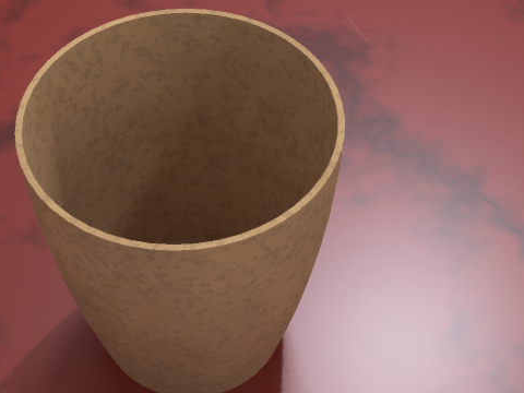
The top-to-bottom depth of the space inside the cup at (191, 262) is 96mm.
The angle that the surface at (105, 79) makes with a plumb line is 4 degrees.
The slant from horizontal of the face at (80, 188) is 82 degrees.
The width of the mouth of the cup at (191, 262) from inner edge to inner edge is 87mm.
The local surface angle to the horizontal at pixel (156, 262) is 88 degrees.
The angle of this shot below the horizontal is 51 degrees.
